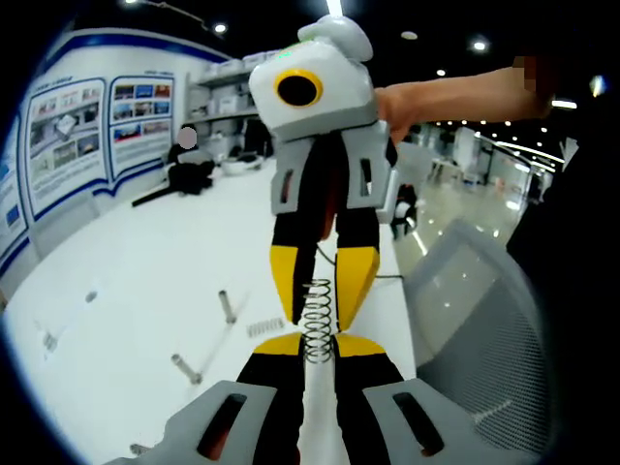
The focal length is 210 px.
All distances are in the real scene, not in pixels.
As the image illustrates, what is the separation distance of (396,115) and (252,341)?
1.015ft

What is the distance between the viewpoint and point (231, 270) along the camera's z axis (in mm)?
363

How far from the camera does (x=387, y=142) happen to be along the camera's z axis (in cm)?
11.6

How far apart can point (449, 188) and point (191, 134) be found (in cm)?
521.5

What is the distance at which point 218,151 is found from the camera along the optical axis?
2.143 meters

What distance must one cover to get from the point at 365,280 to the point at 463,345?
23.7cm

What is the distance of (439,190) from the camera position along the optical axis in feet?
12.811

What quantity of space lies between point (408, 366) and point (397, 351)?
29 mm

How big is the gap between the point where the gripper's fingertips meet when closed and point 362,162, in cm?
10.8

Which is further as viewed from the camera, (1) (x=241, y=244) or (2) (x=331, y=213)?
(1) (x=241, y=244)

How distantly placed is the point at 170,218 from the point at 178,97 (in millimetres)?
2449

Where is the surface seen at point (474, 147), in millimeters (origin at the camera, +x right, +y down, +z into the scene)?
(4413, -2451, 3952)

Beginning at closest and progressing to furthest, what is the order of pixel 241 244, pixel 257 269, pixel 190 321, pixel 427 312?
pixel 190 321, pixel 427 312, pixel 257 269, pixel 241 244

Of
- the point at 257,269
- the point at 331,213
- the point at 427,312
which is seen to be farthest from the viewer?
the point at 257,269

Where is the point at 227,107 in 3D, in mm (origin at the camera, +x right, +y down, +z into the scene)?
(-1081, -1628, 2033)

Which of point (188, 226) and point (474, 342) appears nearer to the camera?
point (474, 342)

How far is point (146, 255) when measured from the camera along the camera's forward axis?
0.371 meters

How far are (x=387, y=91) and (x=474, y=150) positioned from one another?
6.198m

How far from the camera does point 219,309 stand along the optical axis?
27.9 cm

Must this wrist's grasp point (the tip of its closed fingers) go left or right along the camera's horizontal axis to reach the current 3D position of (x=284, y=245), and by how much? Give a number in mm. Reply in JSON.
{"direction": "left", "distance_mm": 21}

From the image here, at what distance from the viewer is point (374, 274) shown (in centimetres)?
10.8

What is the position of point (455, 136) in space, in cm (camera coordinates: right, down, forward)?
(388.6, -275.5, 411.3)

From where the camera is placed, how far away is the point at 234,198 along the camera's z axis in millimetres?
718

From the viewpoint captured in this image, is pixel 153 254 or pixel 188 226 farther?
pixel 188 226

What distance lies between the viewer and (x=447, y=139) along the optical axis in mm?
4370

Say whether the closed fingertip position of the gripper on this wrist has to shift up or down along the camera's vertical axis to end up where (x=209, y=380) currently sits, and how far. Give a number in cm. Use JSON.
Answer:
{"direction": "down", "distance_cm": 11.3}

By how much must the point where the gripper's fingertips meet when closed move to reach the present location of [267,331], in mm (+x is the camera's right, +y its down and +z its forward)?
(-66, 72, 141)
